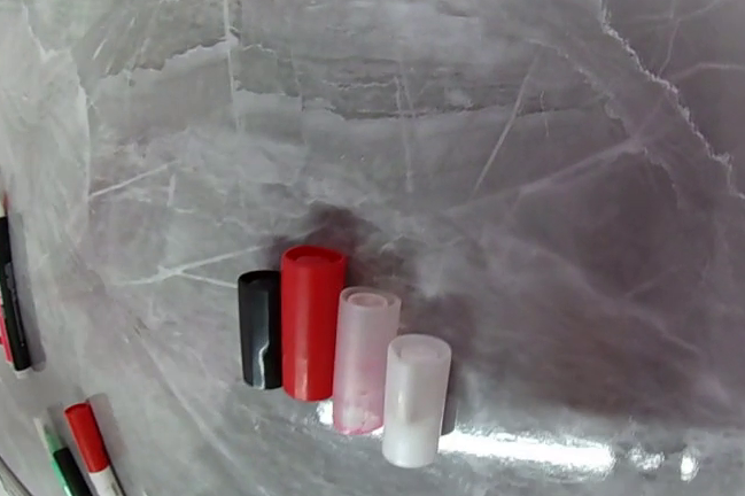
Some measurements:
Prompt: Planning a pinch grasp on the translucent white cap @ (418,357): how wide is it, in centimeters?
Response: 1.5 centimeters

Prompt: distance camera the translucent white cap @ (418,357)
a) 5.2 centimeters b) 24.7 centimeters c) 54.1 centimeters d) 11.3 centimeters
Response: d

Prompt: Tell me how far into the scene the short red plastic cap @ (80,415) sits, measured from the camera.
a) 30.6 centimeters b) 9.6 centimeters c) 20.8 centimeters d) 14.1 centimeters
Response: c

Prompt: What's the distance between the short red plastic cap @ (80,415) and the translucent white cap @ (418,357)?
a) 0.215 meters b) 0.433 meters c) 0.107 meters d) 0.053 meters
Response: a

